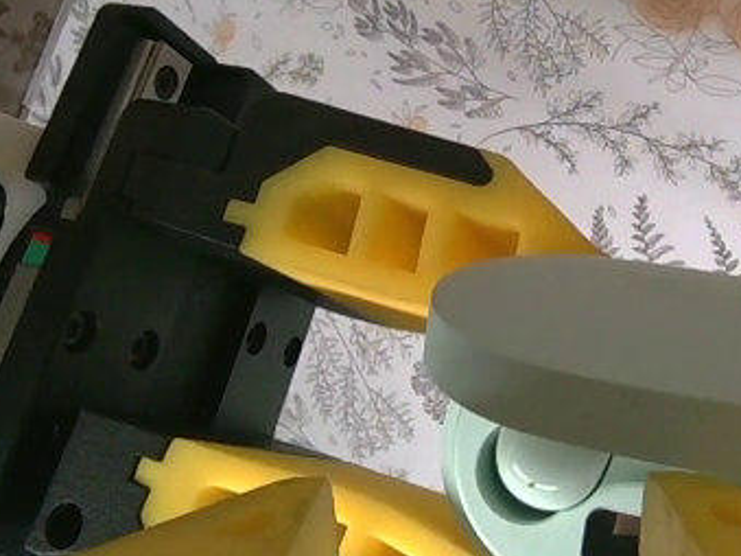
To center on the lid, the arm must translate right.
For the fingers to point right at the lid, the wrist-cam view says move up.
The gap between the jaw tips and the earbud at pixel (547,473) is about 0.021 meters.
